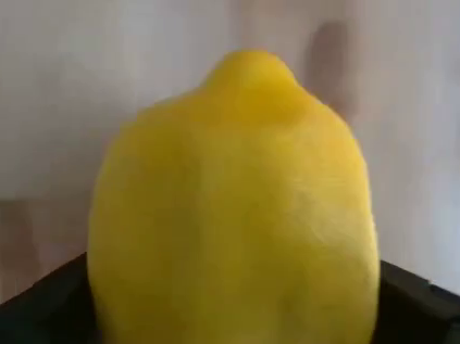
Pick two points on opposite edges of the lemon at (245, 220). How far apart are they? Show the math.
True size ~ 5.7 cm
Edges: (89, 220), (373, 220)
Size in pixels = 373 - 89 = 284 px
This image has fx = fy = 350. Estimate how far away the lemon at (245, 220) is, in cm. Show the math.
Depth = focal length * true size / size in pixels = 350 * 5.7 / 284 = 7.0 cm
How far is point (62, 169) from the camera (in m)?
0.114
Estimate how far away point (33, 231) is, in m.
0.115
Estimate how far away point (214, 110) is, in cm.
6.9
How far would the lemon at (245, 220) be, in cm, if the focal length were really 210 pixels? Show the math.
Depth = focal length * true size / size in pixels = 210 * 5.7 / 284 = 4.2 cm
